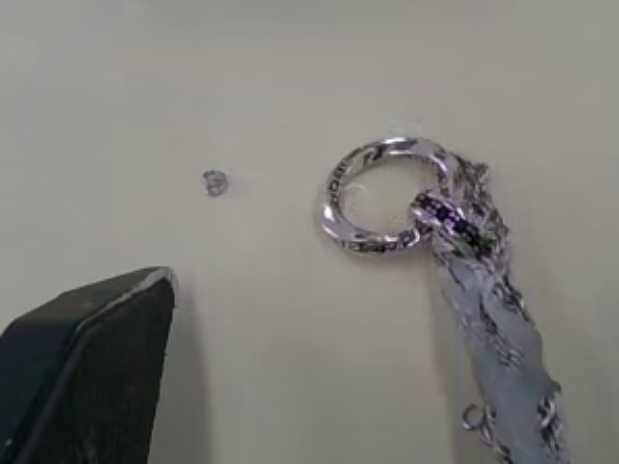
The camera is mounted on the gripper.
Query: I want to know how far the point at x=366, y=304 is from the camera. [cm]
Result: 10.5
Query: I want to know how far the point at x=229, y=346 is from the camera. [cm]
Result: 10.4
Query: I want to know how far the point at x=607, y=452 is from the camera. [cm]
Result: 9.1
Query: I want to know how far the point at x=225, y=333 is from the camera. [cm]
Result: 10.5
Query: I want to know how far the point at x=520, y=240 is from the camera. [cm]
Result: 10.7
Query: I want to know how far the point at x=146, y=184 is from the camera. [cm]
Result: 11.9
